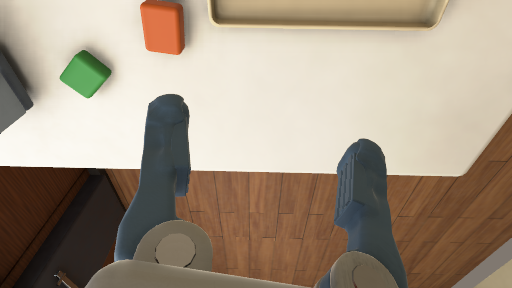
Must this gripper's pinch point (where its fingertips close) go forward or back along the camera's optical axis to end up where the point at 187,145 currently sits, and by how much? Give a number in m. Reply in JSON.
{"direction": "back", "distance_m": 0.030}

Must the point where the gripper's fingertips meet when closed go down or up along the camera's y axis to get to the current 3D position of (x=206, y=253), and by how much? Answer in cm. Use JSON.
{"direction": "down", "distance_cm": 3.1}

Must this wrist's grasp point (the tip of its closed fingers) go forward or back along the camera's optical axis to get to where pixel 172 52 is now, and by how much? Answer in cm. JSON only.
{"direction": "forward", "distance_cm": 16.9}

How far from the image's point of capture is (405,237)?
2.298 m

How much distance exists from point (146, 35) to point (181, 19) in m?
0.041

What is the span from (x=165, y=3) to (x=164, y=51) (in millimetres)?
48

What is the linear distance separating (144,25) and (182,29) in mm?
39

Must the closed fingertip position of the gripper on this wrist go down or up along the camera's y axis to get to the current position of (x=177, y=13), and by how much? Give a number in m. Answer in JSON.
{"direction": "up", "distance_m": 0.130}

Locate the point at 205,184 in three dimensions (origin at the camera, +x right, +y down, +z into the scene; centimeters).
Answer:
(-36.8, 29.5, 189.9)

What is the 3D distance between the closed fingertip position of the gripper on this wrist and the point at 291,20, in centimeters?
21.1

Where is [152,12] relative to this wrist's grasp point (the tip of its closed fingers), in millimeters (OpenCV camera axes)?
(-111, -130, 143)

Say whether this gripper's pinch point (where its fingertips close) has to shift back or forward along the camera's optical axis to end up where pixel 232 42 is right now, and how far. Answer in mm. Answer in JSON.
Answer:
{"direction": "forward", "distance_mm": 186}

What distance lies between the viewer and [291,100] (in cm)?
35.8

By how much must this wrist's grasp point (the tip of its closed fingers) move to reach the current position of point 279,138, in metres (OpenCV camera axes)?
(0.030, -0.004, 0.279)

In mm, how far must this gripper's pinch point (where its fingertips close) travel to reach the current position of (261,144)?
287

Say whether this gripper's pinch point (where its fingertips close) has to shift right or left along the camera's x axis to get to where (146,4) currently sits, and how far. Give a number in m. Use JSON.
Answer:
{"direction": "left", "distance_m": 0.116}

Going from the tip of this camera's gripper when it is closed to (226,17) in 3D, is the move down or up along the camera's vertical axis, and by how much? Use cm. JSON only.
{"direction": "up", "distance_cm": 13.5}

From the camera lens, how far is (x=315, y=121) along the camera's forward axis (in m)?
0.380

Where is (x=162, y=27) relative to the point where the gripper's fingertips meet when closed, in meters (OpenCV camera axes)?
(-0.104, -0.119, 0.152)

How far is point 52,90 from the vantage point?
35.6cm
